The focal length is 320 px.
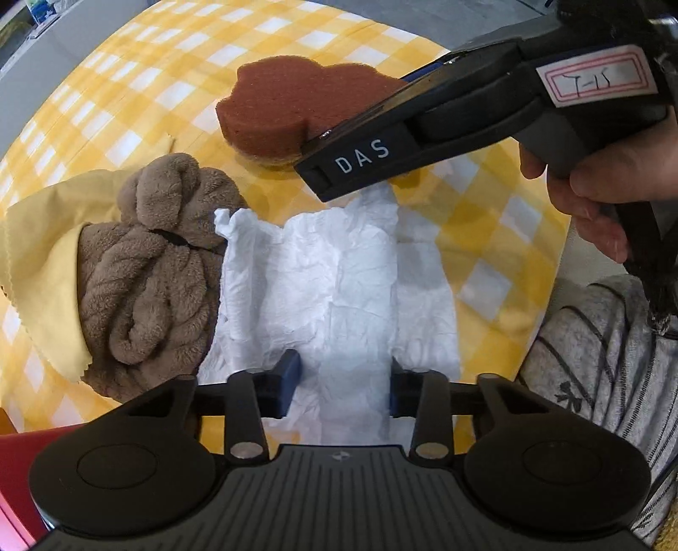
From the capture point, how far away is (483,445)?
0.188 feet

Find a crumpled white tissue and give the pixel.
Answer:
[339,271]

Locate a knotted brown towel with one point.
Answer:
[157, 271]

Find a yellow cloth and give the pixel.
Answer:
(43, 263)
